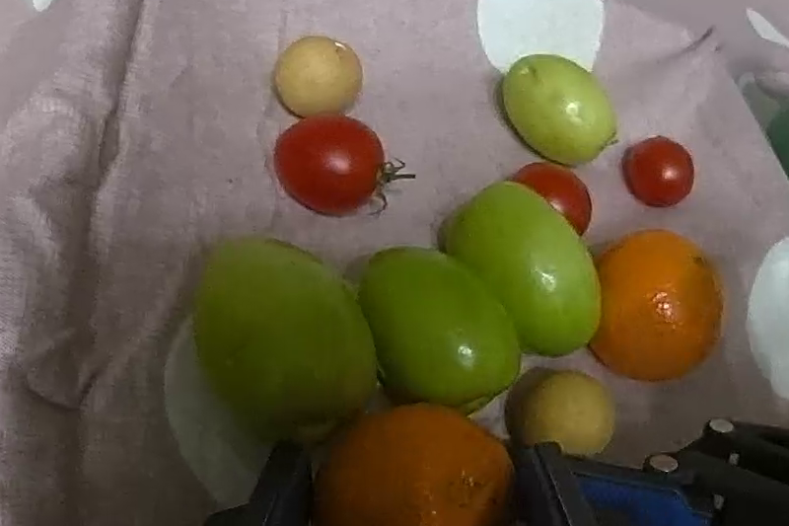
**Question:** What would you say the width of the paler green fruit at 284,344 is? Use cm. Just the number.
**Answer:** 3.6

**Question:** Between the paler green fruit at 284,344 and the yellow fruit at 317,69, what's closest to the camera?
**Answer:** paler green fruit

**Question:** How far apart, point to point, are the yellow fruit at 317,69 and the paler green fruit at 284,344? Use cm. Just the number.
**Answer:** 9.6

